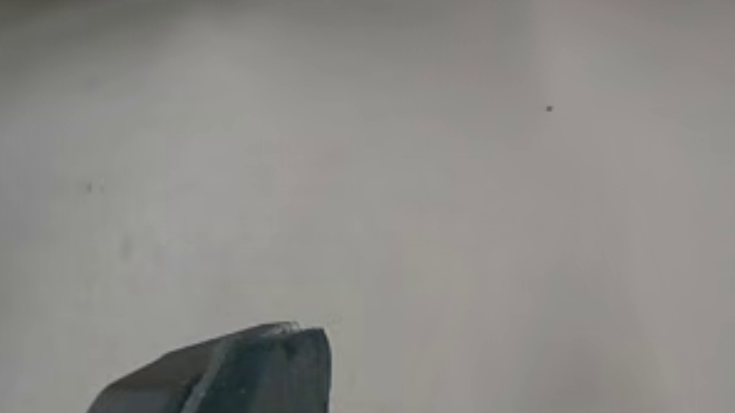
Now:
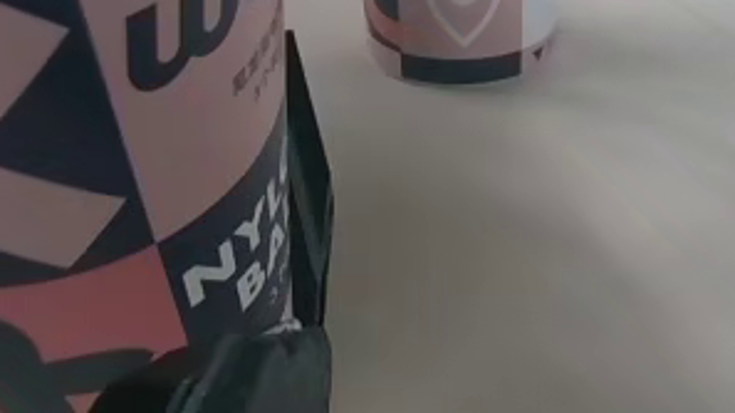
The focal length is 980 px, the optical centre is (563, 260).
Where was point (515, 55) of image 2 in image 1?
out of view
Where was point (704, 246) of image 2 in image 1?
out of view
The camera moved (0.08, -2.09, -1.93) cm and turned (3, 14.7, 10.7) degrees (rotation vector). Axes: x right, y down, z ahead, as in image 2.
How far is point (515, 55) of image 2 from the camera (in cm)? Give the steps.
Same point in image 1: out of view, so can't triangulate
Depth ≈ 33.0 cm
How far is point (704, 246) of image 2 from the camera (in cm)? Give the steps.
Same point in image 1: out of view, so can't triangulate
Depth ≈ 25.8 cm
